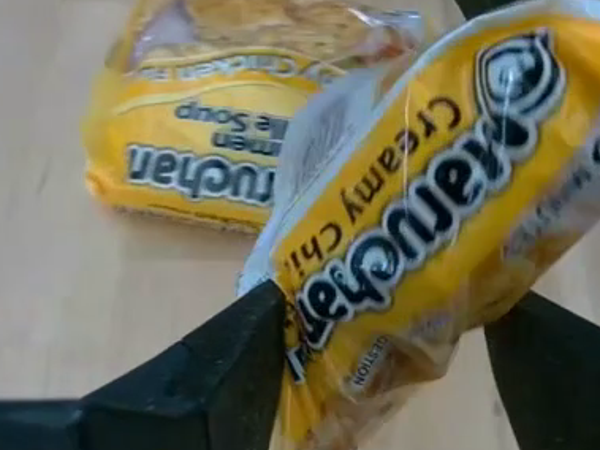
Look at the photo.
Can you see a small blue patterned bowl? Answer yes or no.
no
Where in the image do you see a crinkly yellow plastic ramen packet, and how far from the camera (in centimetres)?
x=491, y=187, 6.9 centimeters
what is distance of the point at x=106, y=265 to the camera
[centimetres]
20.7
